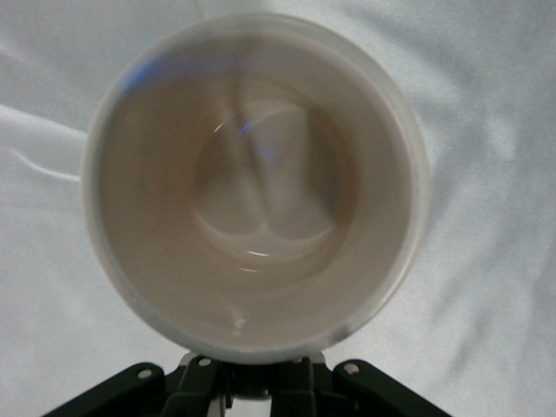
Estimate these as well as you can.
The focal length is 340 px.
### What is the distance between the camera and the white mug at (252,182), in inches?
~6.8 inches

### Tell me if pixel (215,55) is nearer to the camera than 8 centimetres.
no

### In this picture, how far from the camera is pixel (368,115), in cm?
~15.4 centimetres

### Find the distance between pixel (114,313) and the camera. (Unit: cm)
~19.1 centimetres

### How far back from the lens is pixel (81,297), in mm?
~190 millimetres

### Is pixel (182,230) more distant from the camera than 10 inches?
no

